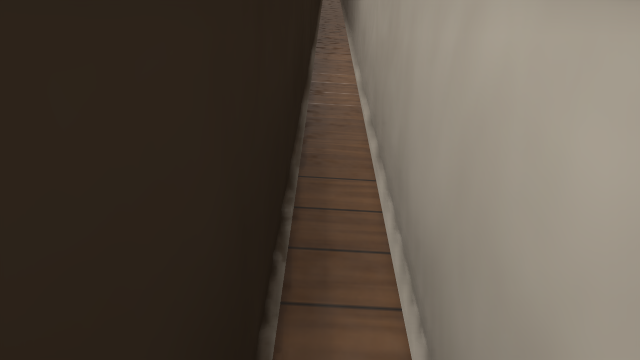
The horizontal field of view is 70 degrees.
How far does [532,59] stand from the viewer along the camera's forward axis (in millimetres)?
344

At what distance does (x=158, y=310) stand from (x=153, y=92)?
9.0 centimetres

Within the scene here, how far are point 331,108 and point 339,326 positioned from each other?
97.6cm

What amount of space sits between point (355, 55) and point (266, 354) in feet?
6.11

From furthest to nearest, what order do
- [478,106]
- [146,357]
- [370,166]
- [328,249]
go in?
[370,166], [328,249], [478,106], [146,357]

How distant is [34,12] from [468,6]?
491 mm

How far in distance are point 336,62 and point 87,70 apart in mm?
2073

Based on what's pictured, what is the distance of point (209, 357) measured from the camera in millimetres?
299

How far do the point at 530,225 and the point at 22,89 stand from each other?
323 mm

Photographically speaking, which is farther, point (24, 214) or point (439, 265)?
point (439, 265)

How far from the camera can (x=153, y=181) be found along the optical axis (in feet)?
0.58

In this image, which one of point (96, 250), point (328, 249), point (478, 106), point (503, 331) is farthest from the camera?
point (328, 249)

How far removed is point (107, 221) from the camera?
14.0 centimetres

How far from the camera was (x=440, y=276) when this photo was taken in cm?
55.5

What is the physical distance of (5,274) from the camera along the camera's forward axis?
0.311 ft

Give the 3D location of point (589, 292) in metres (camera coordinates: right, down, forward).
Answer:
(0.152, 0.063, 0.257)

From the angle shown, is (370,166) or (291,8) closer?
(291,8)

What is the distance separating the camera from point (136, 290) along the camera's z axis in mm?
167

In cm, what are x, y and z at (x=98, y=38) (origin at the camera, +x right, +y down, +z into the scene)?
(-6.2, -4.0, 12.8)

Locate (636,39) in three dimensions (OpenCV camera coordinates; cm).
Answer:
(15.9, -7.1, 23.0)

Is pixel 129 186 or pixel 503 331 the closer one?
pixel 129 186

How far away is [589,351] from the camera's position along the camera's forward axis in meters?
0.25

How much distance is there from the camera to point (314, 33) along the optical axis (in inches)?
106.71
